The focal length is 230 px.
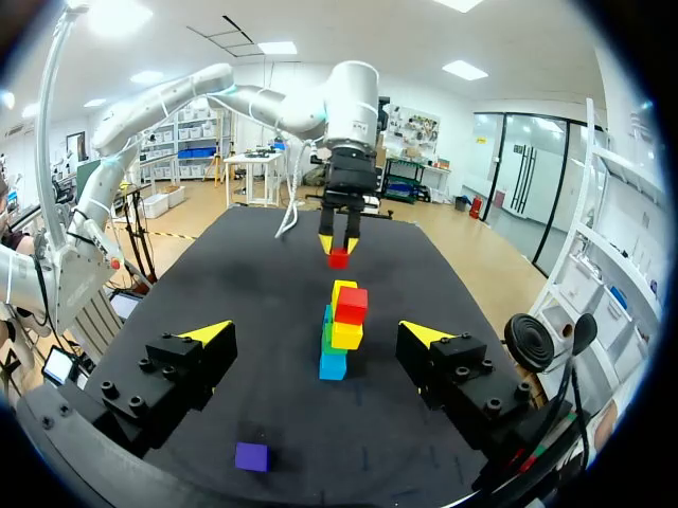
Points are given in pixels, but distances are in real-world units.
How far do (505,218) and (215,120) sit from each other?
19.360ft

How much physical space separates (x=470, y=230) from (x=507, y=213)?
1095mm

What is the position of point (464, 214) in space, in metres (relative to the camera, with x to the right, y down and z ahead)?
(2.828, -0.644, 3.848)

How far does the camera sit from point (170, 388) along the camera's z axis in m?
0.046

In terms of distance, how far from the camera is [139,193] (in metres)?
1.145

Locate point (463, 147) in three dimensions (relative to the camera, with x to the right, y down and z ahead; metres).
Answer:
(3.058, -2.169, 3.873)

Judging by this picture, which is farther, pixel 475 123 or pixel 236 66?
pixel 475 123

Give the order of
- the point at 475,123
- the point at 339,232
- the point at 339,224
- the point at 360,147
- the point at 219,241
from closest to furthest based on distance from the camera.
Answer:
the point at 360,147
the point at 219,241
the point at 339,232
the point at 339,224
the point at 475,123

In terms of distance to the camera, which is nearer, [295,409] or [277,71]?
[295,409]

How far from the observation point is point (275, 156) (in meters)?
2.431

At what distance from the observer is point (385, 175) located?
3.880 metres

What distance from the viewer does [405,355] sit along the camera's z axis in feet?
0.305

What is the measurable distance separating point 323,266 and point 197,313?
0.908 ft

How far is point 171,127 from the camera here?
352.2cm

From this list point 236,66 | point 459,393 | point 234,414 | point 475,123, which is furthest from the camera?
point 475,123

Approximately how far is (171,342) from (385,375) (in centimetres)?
27.6

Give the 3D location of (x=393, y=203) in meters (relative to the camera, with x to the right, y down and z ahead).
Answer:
(1.203, -0.738, 3.712)

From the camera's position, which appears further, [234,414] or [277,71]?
[277,71]

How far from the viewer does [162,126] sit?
345.8cm

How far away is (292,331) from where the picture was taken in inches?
12.47

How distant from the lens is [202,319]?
0.307m

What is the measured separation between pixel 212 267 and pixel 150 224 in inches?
104.82

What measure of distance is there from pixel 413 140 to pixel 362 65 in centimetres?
443.0
